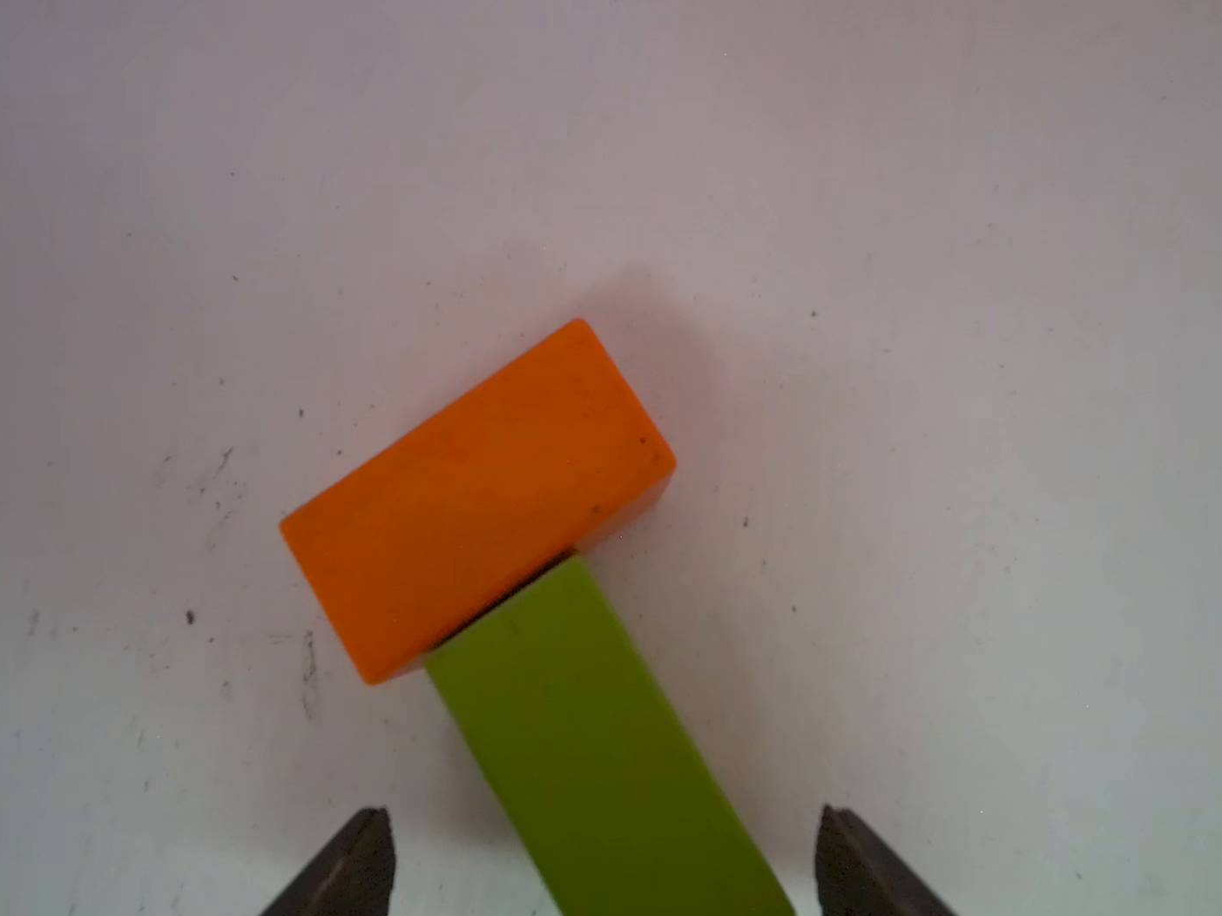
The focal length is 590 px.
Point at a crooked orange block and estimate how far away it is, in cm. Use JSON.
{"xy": [539, 462], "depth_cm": 9.6}
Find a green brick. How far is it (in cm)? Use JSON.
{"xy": [661, 883], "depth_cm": 8.8}
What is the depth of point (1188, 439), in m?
0.124
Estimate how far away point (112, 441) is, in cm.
12.4
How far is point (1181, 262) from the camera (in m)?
0.130
